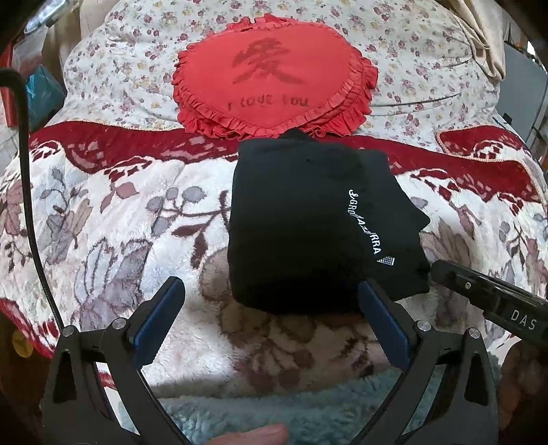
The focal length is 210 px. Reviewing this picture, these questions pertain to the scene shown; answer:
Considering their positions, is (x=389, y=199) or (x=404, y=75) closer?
(x=389, y=199)

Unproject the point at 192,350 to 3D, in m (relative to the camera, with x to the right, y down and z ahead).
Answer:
(-0.067, 0.109, 0.149)

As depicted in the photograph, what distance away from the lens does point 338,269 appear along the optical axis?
13.0 cm

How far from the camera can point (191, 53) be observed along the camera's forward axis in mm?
318

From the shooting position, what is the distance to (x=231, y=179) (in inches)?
9.69

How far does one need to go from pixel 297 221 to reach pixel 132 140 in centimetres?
40.3

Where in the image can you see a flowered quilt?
(428, 75)

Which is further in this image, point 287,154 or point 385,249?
point 287,154

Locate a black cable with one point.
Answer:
(27, 205)

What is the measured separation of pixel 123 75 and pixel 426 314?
2.552ft

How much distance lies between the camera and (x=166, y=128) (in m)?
0.387

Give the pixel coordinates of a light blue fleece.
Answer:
(274,407)

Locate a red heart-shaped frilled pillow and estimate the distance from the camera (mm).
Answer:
(271,79), 293 mm

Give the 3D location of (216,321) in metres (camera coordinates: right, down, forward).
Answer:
(-0.046, 0.083, 0.162)

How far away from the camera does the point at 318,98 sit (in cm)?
30.8

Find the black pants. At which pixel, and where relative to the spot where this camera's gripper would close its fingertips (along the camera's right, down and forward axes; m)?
[308,219], offset (0.027, -0.038, 0.019)

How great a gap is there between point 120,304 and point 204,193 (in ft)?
0.514

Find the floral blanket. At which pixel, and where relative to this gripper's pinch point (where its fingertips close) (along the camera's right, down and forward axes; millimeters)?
(113, 223), offset (-203, -36, 86)

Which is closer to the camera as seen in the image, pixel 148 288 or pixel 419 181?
pixel 148 288

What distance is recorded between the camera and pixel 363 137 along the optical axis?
331 millimetres

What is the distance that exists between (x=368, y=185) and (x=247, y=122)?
22.6 cm

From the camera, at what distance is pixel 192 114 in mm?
349

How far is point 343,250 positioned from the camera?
0.135m
